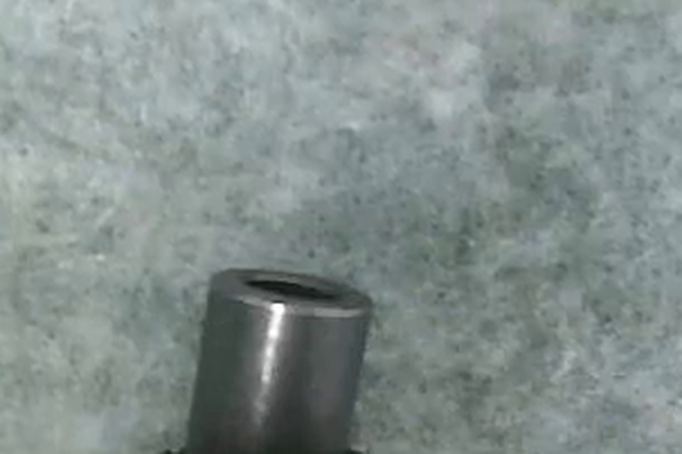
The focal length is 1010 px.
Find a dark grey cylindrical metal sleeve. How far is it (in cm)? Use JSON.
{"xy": [284, 333], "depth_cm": 11.4}
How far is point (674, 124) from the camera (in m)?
0.148
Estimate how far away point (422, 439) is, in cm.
14.3
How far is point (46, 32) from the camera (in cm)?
13.5
